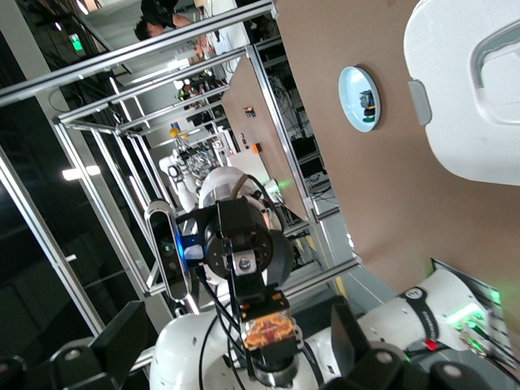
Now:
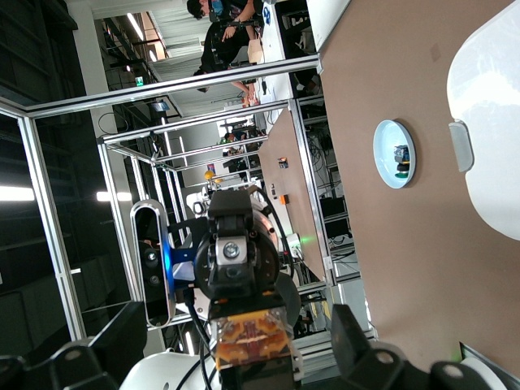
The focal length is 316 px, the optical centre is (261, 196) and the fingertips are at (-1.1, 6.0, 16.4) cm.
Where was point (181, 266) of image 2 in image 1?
[190, 249]
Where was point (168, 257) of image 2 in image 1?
[181, 246]
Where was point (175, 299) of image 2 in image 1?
[190, 276]
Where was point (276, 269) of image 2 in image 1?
[271, 247]
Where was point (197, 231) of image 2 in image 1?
[201, 221]
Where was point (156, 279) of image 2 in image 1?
[173, 265]
